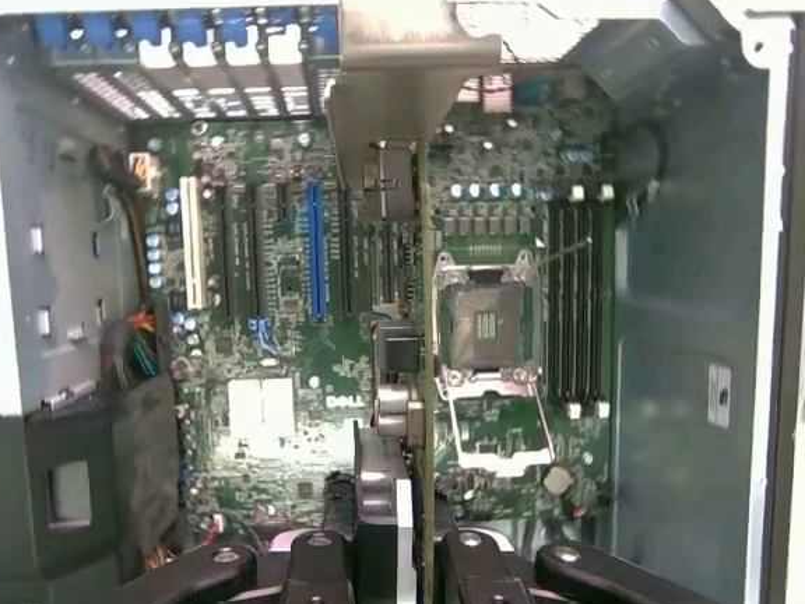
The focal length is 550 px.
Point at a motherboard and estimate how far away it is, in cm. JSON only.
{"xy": [271, 273], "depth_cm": 37.5}
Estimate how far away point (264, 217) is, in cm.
37.1
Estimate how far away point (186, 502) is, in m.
0.392
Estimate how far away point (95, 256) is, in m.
0.313
